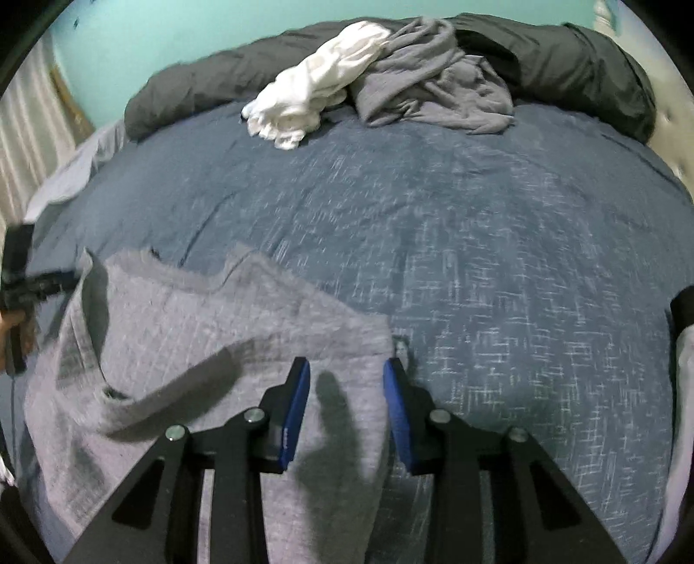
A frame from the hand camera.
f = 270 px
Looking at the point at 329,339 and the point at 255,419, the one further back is the point at 329,339.
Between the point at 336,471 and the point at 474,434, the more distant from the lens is the point at 336,471.
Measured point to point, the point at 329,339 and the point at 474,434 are 9.0 centimeters apart.
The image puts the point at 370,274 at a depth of 18.2 centimeters.
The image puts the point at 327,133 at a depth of 33.8 centimeters.
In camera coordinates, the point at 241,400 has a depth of 14.0 centimeters.
